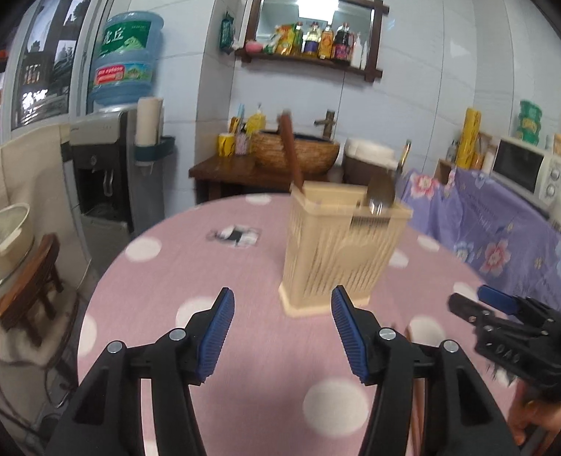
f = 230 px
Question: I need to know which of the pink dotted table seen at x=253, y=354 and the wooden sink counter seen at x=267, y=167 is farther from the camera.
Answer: The wooden sink counter, it's more distant.

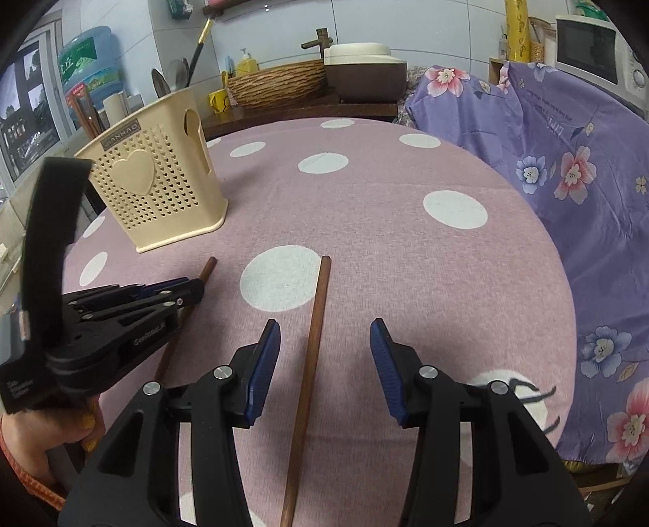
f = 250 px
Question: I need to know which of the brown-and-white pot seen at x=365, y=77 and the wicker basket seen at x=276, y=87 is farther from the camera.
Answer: The wicker basket, it's more distant.

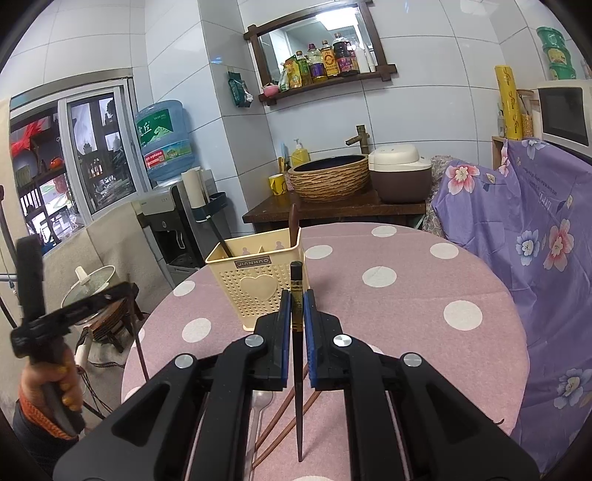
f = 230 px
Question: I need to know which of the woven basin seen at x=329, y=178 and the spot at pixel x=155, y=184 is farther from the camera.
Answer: The spot at pixel x=155, y=184, it's more distant.

